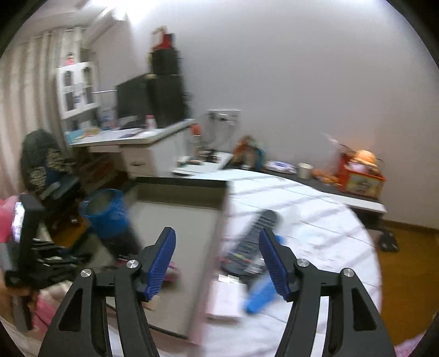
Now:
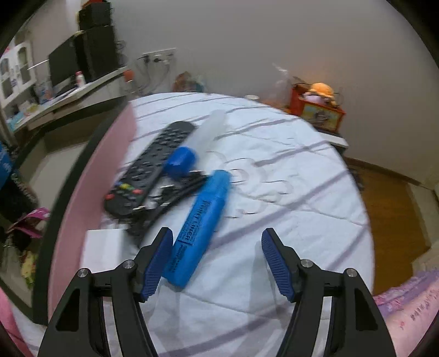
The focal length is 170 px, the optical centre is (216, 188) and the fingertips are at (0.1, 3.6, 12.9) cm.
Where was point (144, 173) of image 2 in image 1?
[251, 248]
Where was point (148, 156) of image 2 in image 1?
[252, 236]
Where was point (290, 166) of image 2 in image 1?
[336, 249]
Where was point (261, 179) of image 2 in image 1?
[318, 257]
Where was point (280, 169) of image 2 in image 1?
[329, 251]
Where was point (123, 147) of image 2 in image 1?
[222, 221]
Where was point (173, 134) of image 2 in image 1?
[267, 221]
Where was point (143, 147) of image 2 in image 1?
[242, 226]
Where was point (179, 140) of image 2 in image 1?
[271, 227]
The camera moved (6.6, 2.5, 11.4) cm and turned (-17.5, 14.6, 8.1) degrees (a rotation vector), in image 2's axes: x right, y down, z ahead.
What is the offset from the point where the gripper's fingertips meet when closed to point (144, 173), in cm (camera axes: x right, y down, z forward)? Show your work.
Match in image 1: (251, 248)
Lens distortion: too large to triangulate
Depth by eye ≈ 16.3 cm
Right of the camera ≈ -7.4 cm
Down from the camera ≈ -1.6 cm
Offset = (right, down, depth) - fingertips = (-7.4, -1.6, 16.3) - (0.1, 3.6, 12.9) = (-7.5, -5.2, 3.4) cm
If I closed now, would that point be between the fingertips? no
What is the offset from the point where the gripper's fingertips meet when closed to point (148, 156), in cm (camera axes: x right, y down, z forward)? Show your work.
Match in image 1: (252, 236)
Lens distortion: too large to triangulate
Depth by eye ≈ 17.8 cm
Right of the camera ≈ -7.7 cm
Down from the camera ≈ -3.6 cm
Offset = (right, down, depth) - fingertips = (-7.7, -3.6, 17.8) - (0.1, 3.6, 12.9) = (-7.8, -7.2, 4.9) cm
If I closed now, would that point be between the fingertips? no
